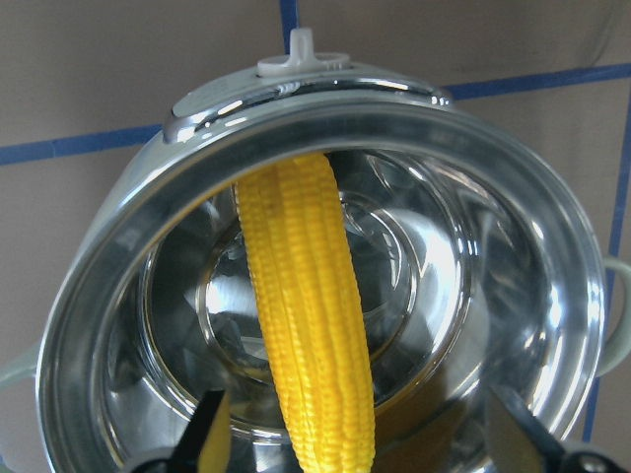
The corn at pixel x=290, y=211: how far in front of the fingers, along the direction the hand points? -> About 0.040 m.
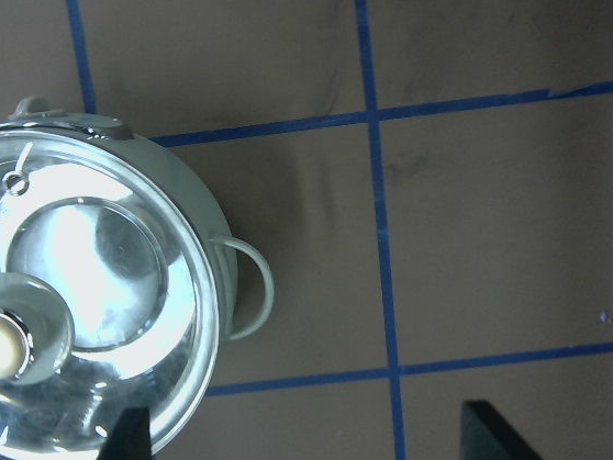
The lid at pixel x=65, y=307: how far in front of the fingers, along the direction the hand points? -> About 0.146 m.
